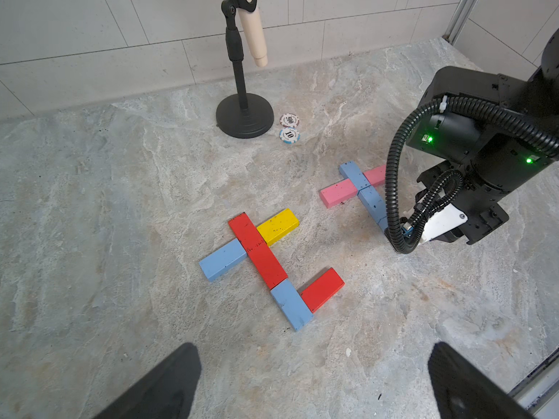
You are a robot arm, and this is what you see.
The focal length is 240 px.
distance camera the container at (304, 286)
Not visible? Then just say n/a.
n/a
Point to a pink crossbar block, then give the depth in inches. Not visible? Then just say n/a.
(337, 192), 16.3 inches
